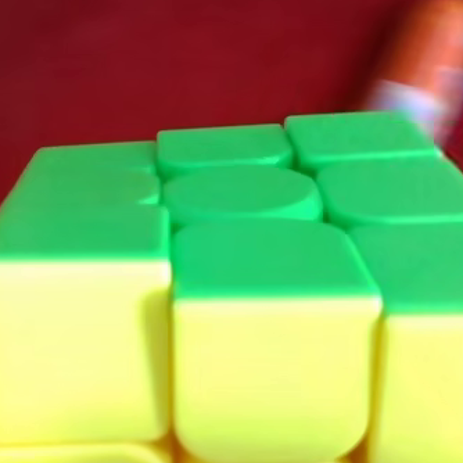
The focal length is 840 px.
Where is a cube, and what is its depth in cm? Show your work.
Pixel: (275, 297)
Opposite edges: (173, 342), (370, 342)
Apparent size = 370 - 173 = 197 px
Physical size: about 1.6 cm
Depth = focal length * physical size / apparent size = 840 * 1.6 / 197 = 6.8 cm
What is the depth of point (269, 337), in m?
0.070
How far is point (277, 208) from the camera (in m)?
0.086
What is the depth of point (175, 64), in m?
0.322
